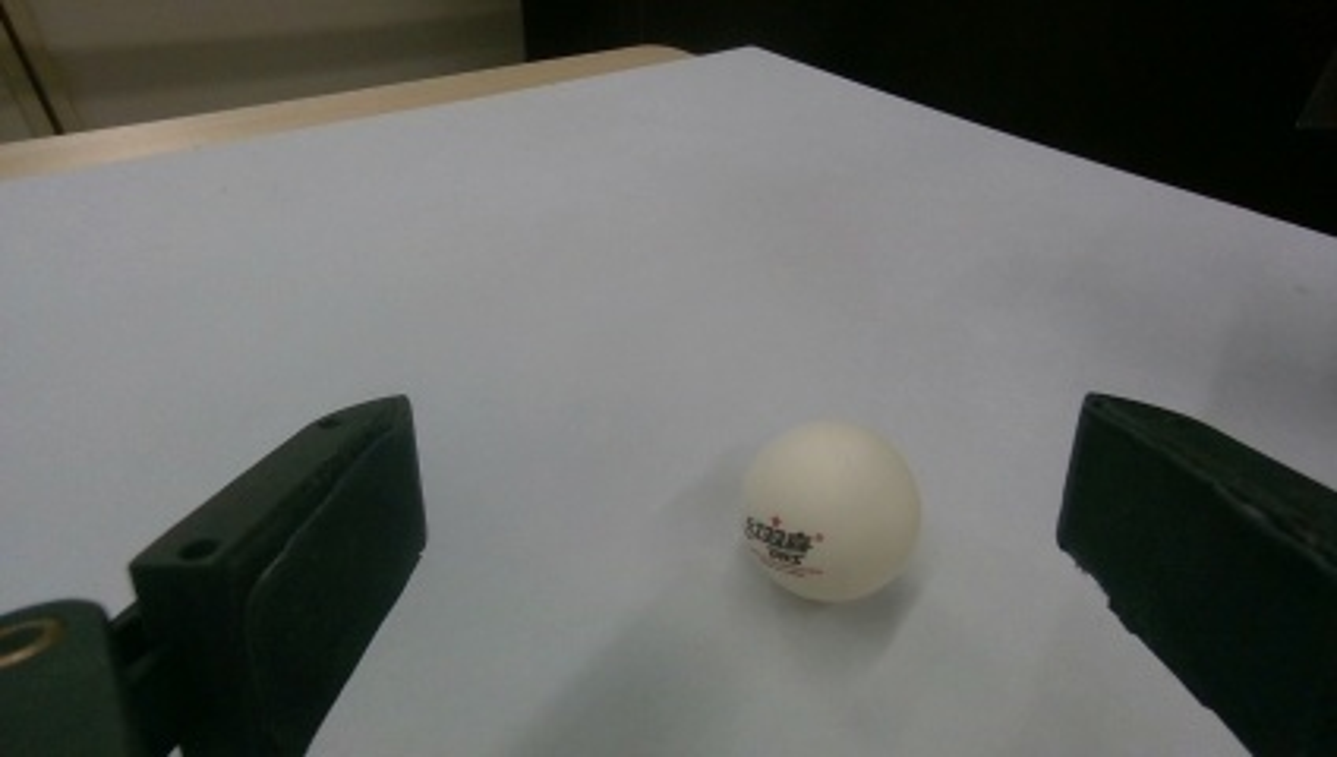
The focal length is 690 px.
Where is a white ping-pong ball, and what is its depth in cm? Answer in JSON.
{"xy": [827, 487], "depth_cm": 14.0}
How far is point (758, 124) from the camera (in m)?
0.402
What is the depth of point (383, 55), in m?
1.436
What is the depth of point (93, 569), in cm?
14.9
